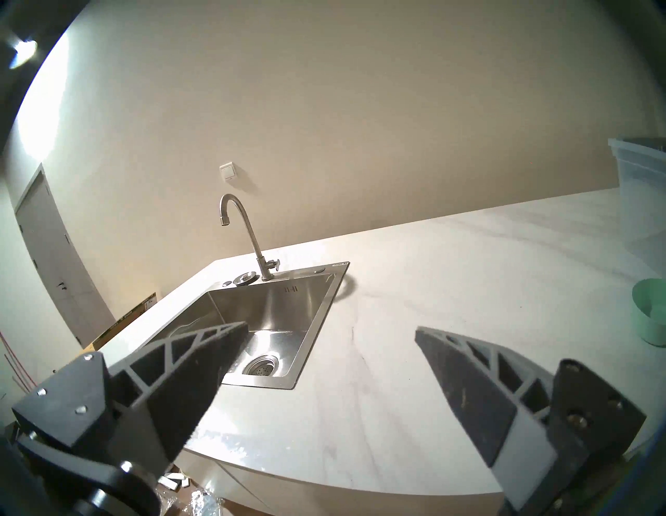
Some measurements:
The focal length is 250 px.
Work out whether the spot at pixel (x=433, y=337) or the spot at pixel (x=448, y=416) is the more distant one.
the spot at pixel (x=448, y=416)
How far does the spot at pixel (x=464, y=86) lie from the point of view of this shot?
904 millimetres
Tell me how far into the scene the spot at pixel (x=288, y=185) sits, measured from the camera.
1230 millimetres
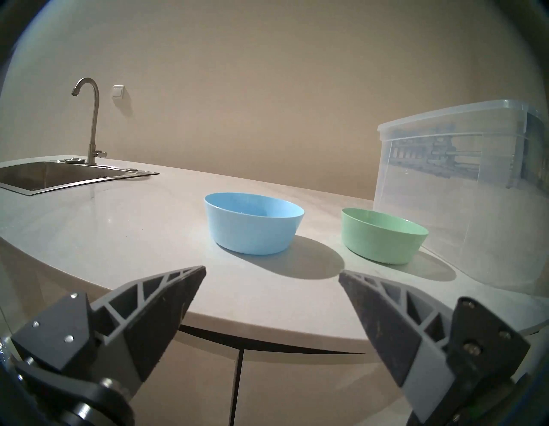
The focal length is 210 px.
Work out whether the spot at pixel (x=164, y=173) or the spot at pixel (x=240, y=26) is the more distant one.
the spot at pixel (x=240, y=26)
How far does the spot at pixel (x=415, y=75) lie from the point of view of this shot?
1033 millimetres
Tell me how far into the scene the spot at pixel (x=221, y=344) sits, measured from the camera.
132 millimetres
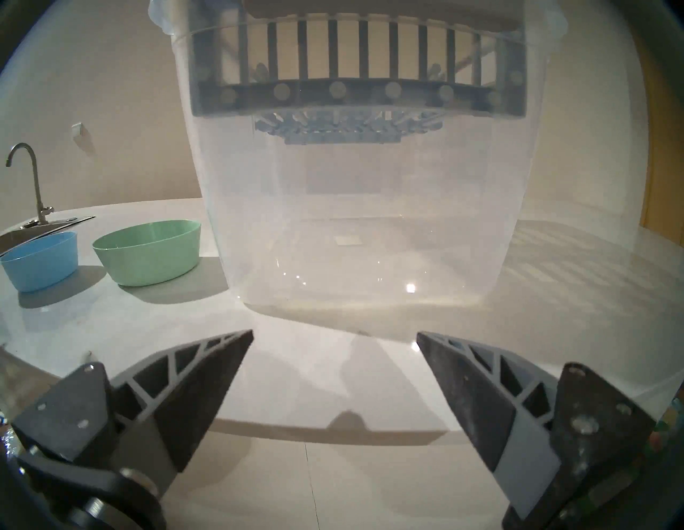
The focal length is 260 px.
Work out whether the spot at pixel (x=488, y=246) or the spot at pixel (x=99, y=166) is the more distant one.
the spot at pixel (x=99, y=166)
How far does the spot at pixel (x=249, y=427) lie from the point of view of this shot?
113 millimetres
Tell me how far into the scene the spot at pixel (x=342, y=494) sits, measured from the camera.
86 millimetres
